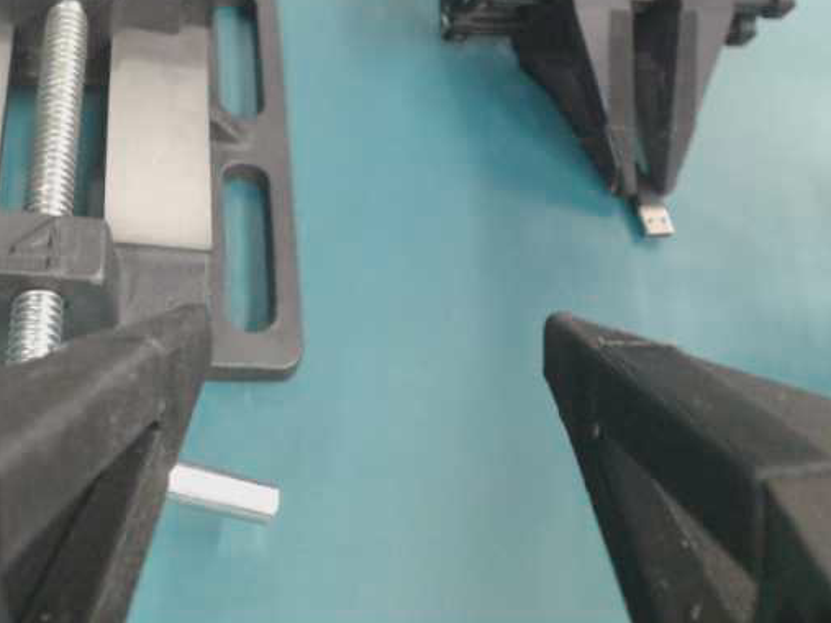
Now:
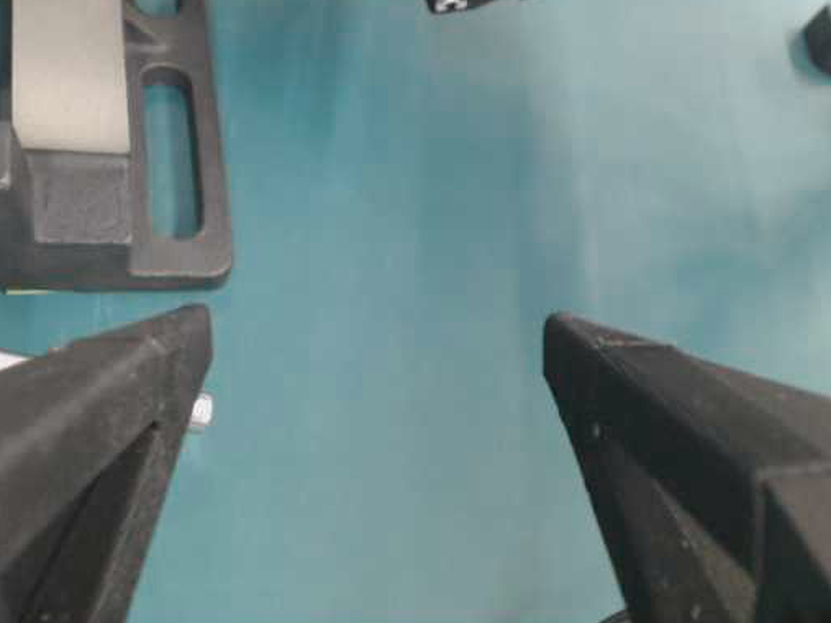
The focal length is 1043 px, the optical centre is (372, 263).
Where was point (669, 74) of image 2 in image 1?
[727, 183]
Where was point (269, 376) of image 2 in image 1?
[333, 468]
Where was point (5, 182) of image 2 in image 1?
[99, 278]
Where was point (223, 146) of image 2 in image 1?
[296, 242]
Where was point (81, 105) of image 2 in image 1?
[168, 202]
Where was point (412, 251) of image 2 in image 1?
[473, 350]
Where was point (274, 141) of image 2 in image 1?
[344, 239]
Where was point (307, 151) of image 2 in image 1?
[375, 249]
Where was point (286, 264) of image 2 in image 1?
[352, 359]
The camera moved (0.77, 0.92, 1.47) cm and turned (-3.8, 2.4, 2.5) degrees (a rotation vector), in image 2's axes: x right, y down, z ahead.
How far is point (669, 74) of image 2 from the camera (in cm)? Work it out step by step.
Same point in image 1: (727, 183)
Lens distortion: small
Without the rotation = (727, 183) rotated by (3.8, -2.4, -2.5) degrees = (676, 100)
Shift in y = 100 - 74 = 26 px
Pixels from centre = 100 - 263 = -163 px
Depth = (focal length · move down - pixels from centre · move ahead) / shift = (1043 · 0.92 - (-163) · 1.47) / 26 = (959.56 - (-239.61)) / 26 = 1199.17 / 26 = 46.1 cm
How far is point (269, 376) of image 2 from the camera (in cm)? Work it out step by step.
Same point in image 1: (333, 468)
Lens distortion: small
Without the rotation = (333, 468) rotated by (3.8, -2.4, -2.5) degrees = (297, 400)
Shift in x = 297 - 269 = 28 px
Pixels from centre = 297 - 372 = -75 px
Depth = (focal length · move right - pixels from centre · move ahead) / shift = (1043 · 0.77 - (-75) · 1.47) / 28 = (803.11 - (-110.25)) / 28 = 913.36 / 28 = 32.6 cm
